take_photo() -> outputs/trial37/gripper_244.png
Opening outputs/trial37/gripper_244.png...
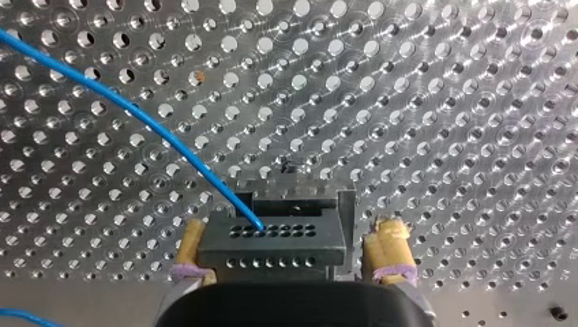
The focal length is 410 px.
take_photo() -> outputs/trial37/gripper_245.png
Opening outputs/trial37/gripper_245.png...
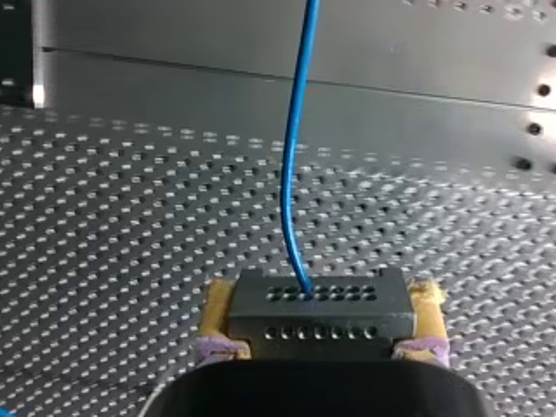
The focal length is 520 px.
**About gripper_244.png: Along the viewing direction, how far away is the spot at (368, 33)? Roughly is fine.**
around 235 millimetres

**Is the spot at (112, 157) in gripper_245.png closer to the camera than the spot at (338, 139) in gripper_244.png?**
nope

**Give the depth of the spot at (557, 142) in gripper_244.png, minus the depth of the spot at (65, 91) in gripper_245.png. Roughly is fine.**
-213 millimetres

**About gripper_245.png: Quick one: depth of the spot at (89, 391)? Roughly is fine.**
around 559 millimetres

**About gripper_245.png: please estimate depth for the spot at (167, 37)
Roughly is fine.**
around 451 millimetres

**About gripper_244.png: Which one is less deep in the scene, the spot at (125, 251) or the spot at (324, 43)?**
the spot at (324, 43)

